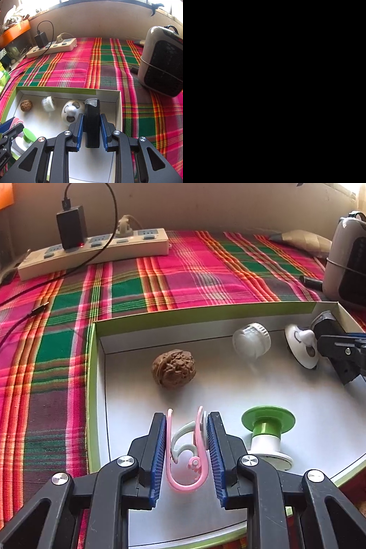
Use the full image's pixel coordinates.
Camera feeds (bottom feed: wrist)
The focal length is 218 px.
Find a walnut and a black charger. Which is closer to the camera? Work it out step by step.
Walnut: at (173, 368), depth: about 13.6 cm
Black charger: at (72, 228), depth: about 25.3 cm
Comparison: 13.6 < 25.3
Closer to the camera: walnut
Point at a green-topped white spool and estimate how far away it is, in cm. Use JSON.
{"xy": [267, 431], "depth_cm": 10.7}
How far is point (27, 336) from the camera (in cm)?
18.3
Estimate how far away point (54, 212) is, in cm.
32.5
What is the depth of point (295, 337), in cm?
16.4
